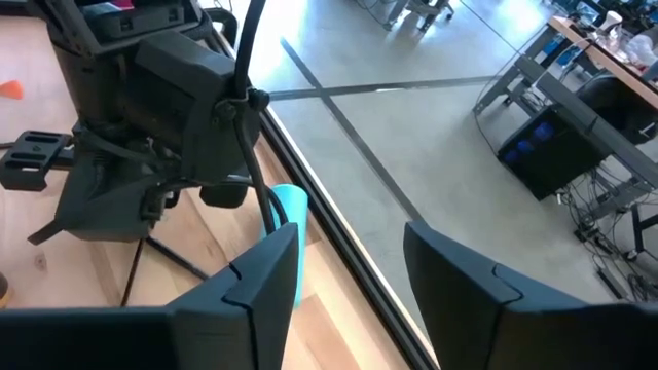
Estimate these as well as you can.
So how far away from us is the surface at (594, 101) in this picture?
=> 2243 millimetres
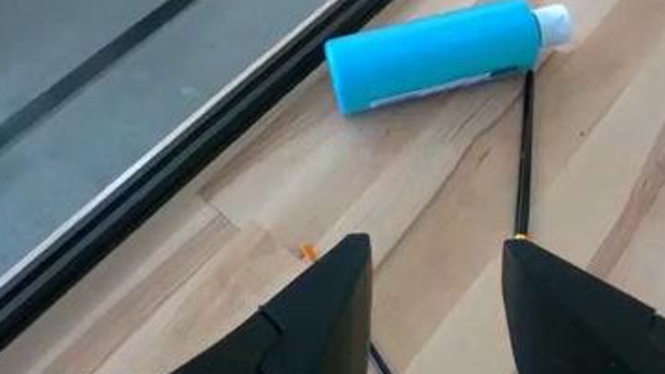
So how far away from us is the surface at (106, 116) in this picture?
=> 1569 millimetres
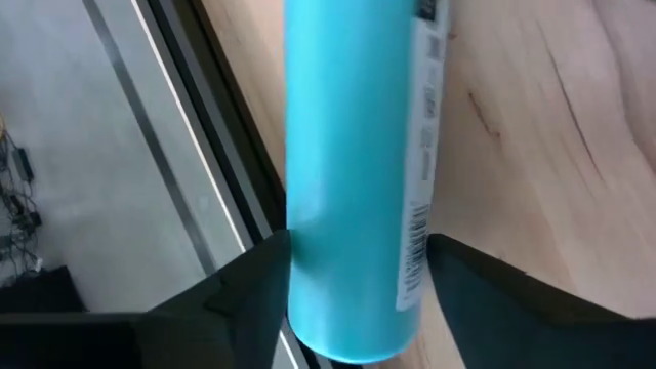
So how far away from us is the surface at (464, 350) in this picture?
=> 84 millimetres
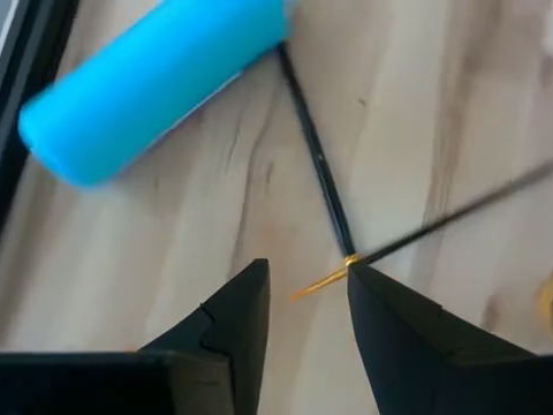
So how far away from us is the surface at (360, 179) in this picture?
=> 209 millimetres
